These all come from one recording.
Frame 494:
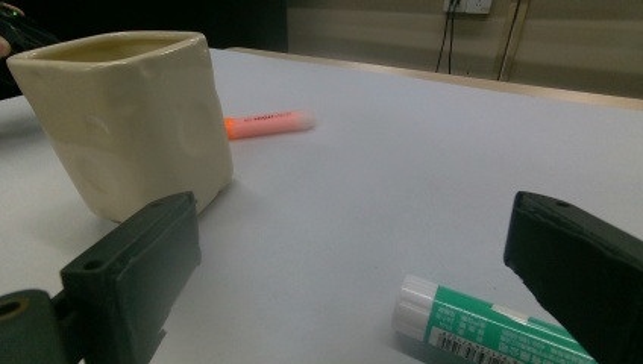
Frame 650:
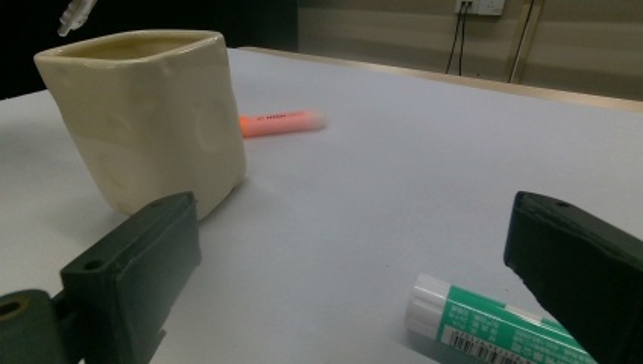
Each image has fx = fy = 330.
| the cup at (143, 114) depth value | 16.3 centimetres |
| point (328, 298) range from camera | 16.8 centimetres |
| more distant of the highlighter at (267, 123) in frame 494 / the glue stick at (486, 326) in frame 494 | The highlighter |
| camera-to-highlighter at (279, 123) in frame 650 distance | 31.8 centimetres |
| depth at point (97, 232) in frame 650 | 21.7 centimetres |
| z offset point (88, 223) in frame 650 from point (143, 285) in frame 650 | 16.1 centimetres |
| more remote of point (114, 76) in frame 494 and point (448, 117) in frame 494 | Point (448, 117) in frame 494 |
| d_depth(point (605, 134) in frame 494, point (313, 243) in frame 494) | 8.8 centimetres |
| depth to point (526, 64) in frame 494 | 127.8 centimetres |
